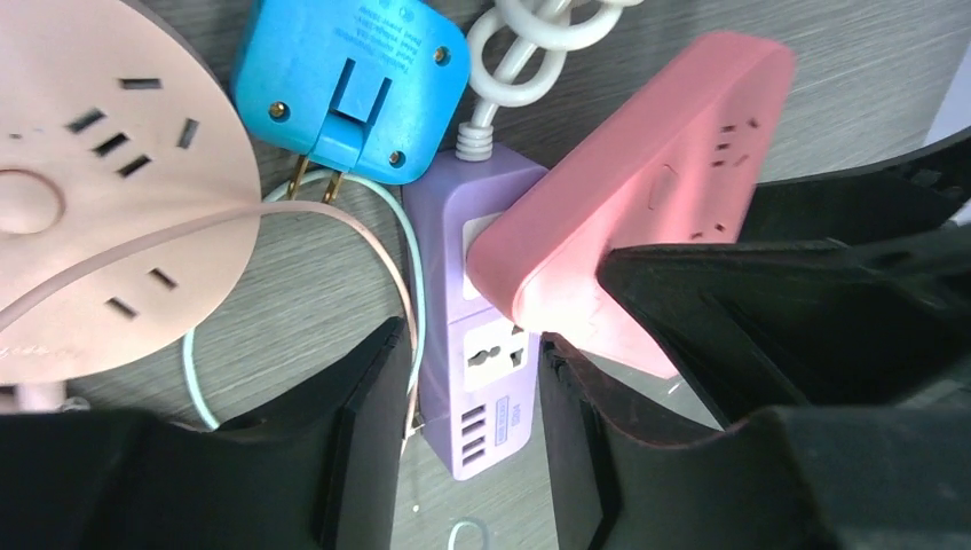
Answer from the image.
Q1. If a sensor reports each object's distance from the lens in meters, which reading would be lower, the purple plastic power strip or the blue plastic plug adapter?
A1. The blue plastic plug adapter.

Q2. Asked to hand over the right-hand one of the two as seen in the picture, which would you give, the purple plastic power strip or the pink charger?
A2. The pink charger.

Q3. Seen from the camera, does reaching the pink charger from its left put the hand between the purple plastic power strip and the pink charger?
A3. Yes.

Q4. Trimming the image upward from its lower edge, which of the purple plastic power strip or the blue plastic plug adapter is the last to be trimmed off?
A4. The blue plastic plug adapter.

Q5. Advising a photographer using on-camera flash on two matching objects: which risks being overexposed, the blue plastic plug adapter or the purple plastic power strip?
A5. The blue plastic plug adapter.

